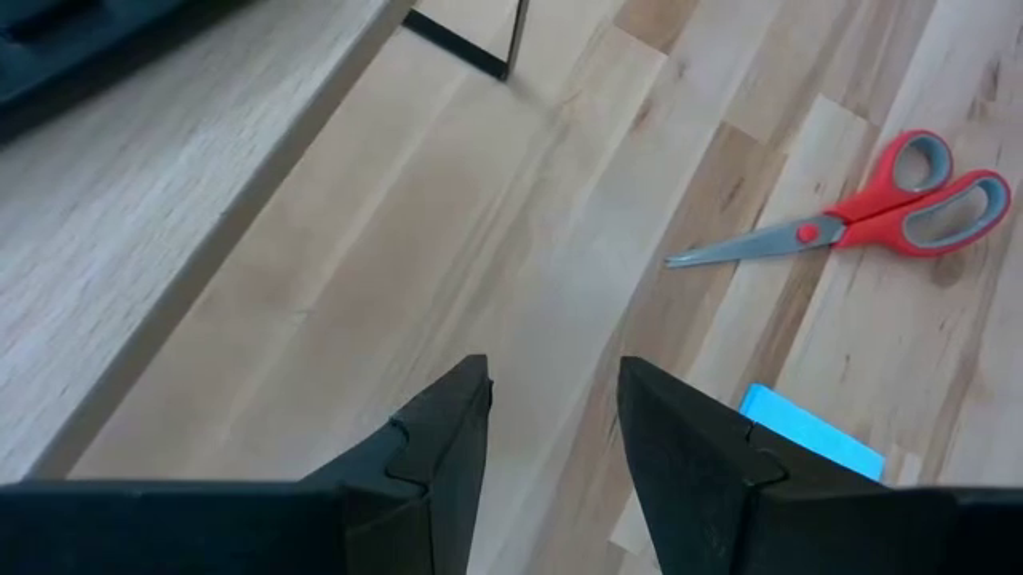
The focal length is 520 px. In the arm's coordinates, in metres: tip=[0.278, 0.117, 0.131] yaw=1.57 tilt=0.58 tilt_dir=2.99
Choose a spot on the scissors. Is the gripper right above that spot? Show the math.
Scissors: pixel (865, 221)
Where the gripper would land: (506, 399)
Offset right in the picture: about 0.199 m
Offset up in the picture: about 0.097 m
Picture right, in the arm's axes = (cos(yaw), sin(yaw)) = (cos(1.57), sin(1.57)) = (0.001, 1.000)
Picture up, in the arm's axes = (-sin(yaw), cos(yaw)) = (-1.000, 0.001)
Move = offset right * picture right + offset up * picture up = 0.199 * (0.001, 1.000) + 0.097 * (-1.000, 0.001) = (-0.097, 0.199) m
New position = tip + move = (0.278, 0.117) + (-0.097, 0.199) = (0.181, 0.316) m
Length of the move = sqrt((-0.097)^2 + 0.199^2) = 0.221 m
Lined up (within 0.02 m)? 0.221 >= 0.02, so no
